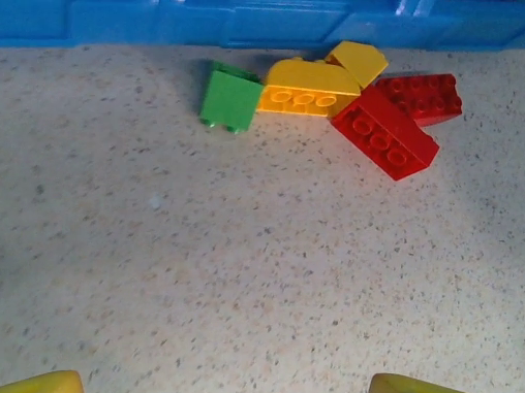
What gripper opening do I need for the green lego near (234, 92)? 3.0 centimeters
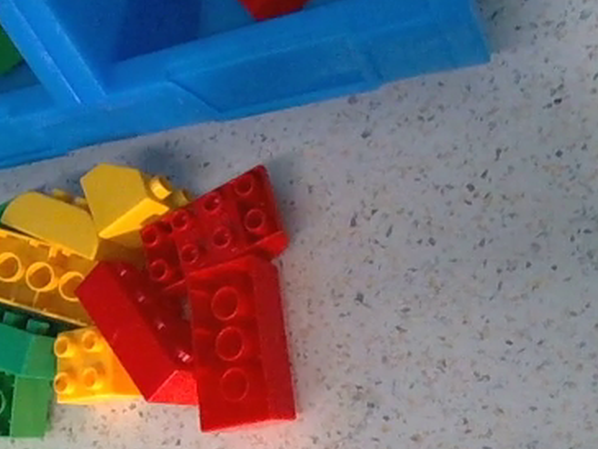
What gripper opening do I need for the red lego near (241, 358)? 3.6 centimeters
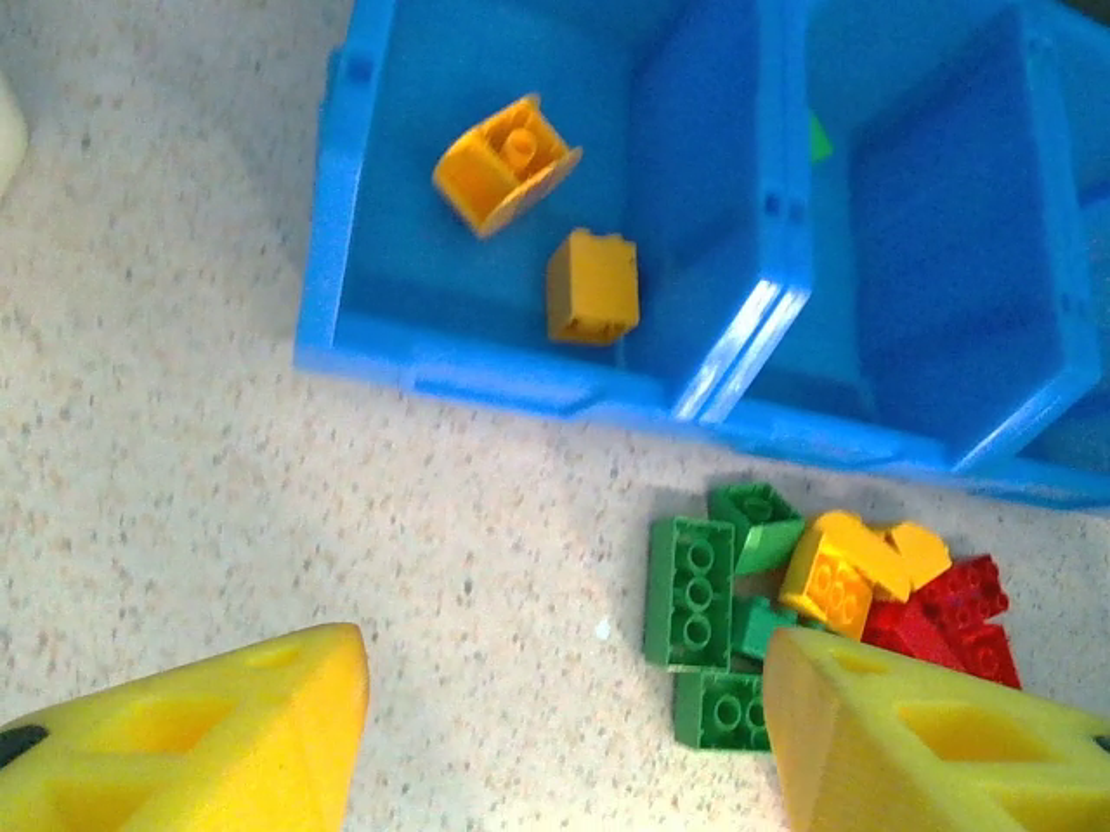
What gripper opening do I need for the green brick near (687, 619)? 3.8 centimeters
